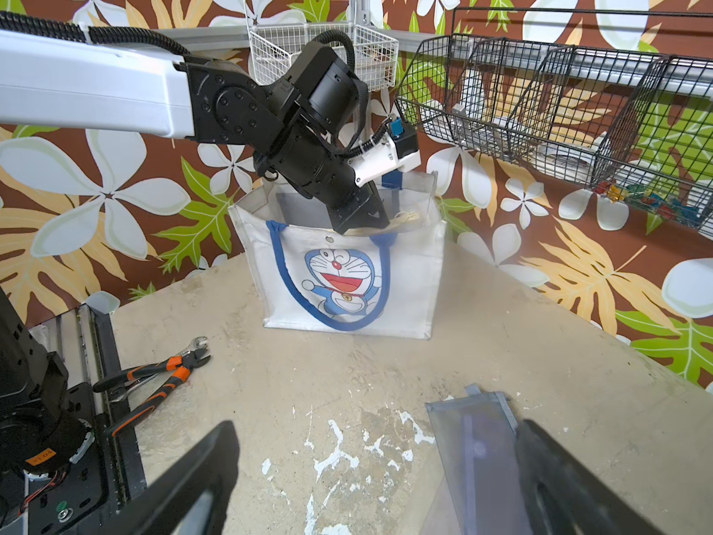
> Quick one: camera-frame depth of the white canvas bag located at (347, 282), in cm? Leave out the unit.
49.2
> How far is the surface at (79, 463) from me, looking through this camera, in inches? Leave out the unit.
16.6
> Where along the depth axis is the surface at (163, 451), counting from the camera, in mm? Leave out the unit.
436
